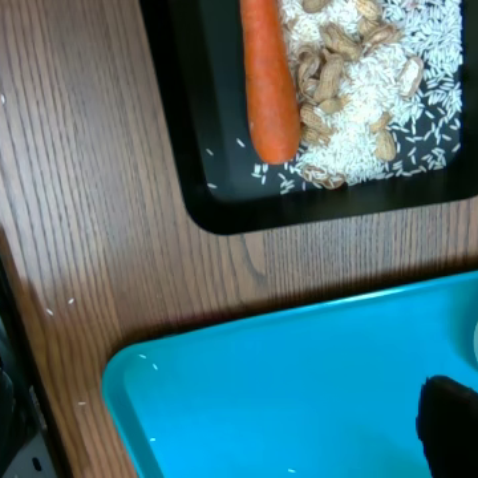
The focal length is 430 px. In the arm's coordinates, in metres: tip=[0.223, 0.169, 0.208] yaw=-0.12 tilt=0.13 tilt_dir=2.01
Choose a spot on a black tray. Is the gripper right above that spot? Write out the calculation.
Black tray: at (191, 25)
Spot straight below the gripper: (236, 183)
Offset right in the picture: about -0.030 m
Offset up in the picture: about 0.098 m
Picture right, in the arm's axes = (cos(yaw), sin(yaw)) = (cos(-0.12), sin(-0.12)) = (0.993, -0.120)
Picture up, in the arm's axes = (-sin(yaw), cos(yaw)) = (0.120, 0.993)
Move = offset right * picture right + offset up * picture up = -0.030 * (0.993, -0.120) + 0.098 * (0.120, 0.993) = (-0.018, 0.101) m
Goal = tip + move = (0.223, 0.169) + (-0.018, 0.101) = (0.205, 0.270) m
Distance to move = sqrt((-0.018)^2 + 0.101^2) = 0.103 m
Lined up (within 0.02 m)? 0.103 >= 0.02, so no
